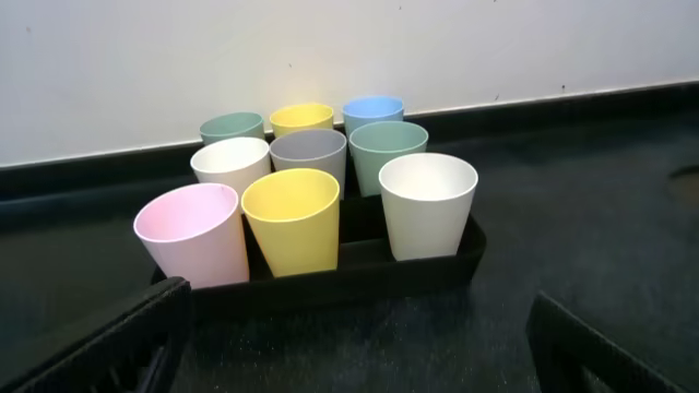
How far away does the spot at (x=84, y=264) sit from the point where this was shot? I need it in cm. The camera is 35.7 cm from the spot at (x=84, y=264).
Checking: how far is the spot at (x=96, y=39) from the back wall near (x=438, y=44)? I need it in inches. They're about 16.0 in apart.
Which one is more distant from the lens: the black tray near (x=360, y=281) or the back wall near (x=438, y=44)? The farther one is the back wall.
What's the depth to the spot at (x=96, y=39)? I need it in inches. Close to 16.0 in.
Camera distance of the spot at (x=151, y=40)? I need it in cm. Estimated at 41.3 cm.
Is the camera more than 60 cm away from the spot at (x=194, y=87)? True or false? False.
